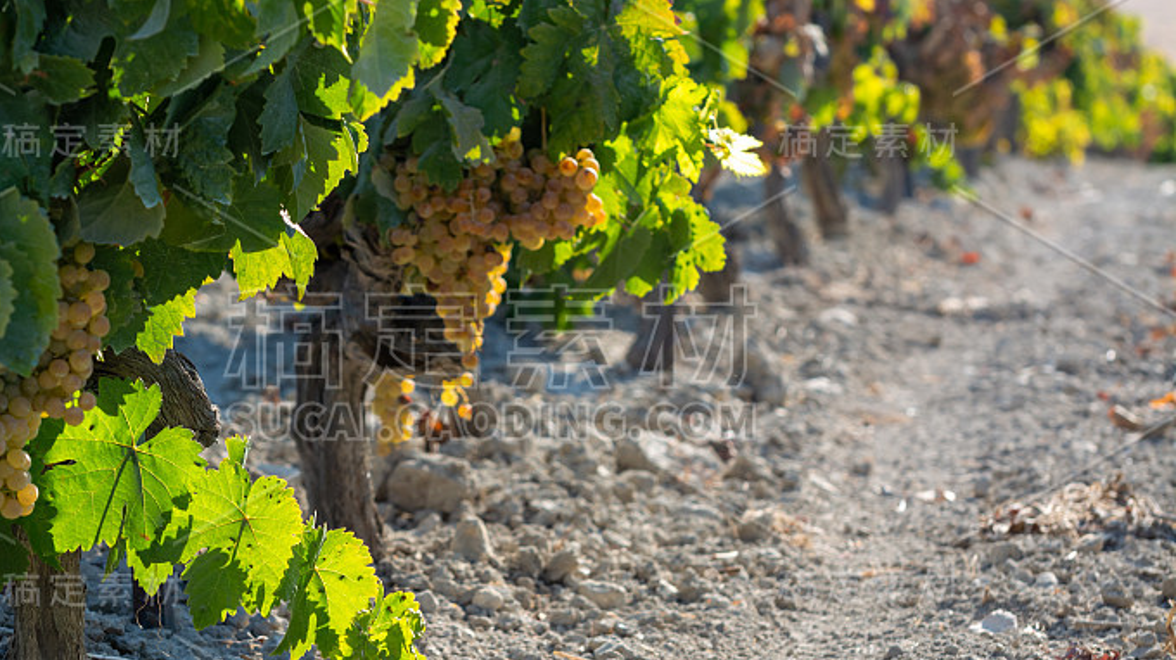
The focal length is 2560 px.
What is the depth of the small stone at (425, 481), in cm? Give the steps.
Endpoints: (384, 485), (477, 491)
Actual span ≈ 35.7 cm
Apparent span = √((477 - 384)² + (491 - 485)²) = 93 px
Depth = focal length × actual span / apparent span = 2560 × 35.7 / 93 = 982.7 cm
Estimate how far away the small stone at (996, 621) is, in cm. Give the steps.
Endpoints: (969, 628), (1017, 624)
Actual span ≈ 15.4 cm
Apparent span = √((1017 - 969)² + (628 - 624)²) = 48 px
Depth = focal length × actual span / apparent span = 2560 × 15.4 / 48 = 821.3 cm
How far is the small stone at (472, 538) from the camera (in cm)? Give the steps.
Endpoints: (471, 515), (471, 562)
Actual span ≈ 16.8 cm
Apparent span = 562 - 515 = 47 px
Depth = focal length × actual span / apparent span = 2560 × 16.8 / 47 = 915.1 cm
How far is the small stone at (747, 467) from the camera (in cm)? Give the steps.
Endpoints: (727, 465), (773, 473)
Actual span ≈ 20.9 cm
Apparent span = √((773 - 727)² + (473 - 465)²) = 47 px
Depth = focal length × actual span / apparent span = 2560 × 20.9 / 47 = 1138.4 cm
